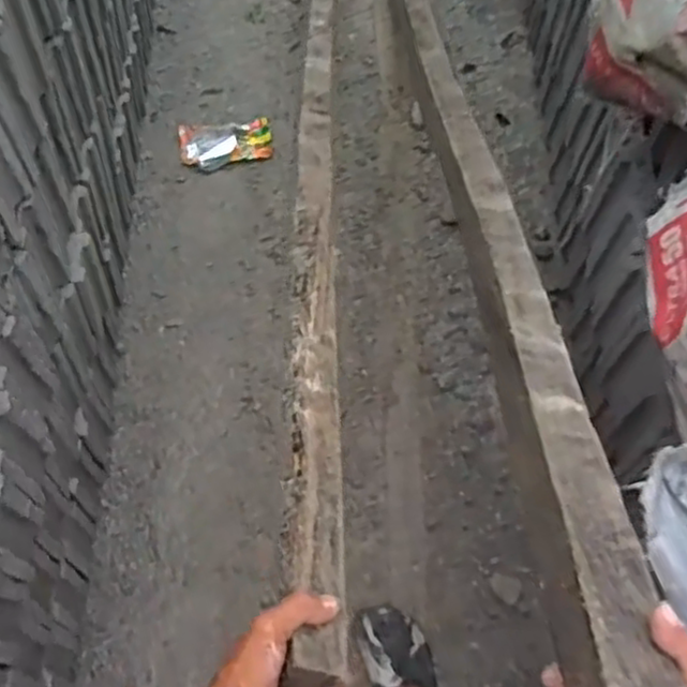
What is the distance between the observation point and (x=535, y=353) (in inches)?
29.52

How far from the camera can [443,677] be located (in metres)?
1.288

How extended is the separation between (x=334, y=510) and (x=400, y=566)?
77.3 centimetres

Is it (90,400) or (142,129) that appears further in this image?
(142,129)

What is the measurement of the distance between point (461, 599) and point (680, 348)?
0.704 m

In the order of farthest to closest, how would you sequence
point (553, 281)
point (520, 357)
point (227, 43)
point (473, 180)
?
point (227, 43), point (553, 281), point (473, 180), point (520, 357)

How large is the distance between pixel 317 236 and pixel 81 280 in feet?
1.450

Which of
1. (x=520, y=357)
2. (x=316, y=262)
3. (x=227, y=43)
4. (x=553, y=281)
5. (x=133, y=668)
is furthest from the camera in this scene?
(x=227, y=43)

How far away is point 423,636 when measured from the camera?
131.3cm

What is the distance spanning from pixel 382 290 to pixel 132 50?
79.3cm

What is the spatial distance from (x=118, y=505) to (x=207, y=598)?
0.820ft

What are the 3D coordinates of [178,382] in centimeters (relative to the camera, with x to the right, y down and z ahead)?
(-34.2, 8.0, 150.8)

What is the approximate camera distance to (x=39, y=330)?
98.4 cm

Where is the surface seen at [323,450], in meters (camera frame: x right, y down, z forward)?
(-0.020, 0.101, 0.700)

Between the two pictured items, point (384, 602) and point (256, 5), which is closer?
point (384, 602)

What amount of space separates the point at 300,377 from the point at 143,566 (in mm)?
757

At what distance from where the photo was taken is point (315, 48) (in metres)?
1.430

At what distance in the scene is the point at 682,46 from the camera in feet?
2.861

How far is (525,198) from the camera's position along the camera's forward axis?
1799 mm

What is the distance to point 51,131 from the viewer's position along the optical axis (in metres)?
1.077

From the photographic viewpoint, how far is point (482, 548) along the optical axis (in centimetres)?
139.4

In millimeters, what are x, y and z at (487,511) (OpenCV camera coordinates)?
(268, 320, 1434)

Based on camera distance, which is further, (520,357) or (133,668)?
(133,668)
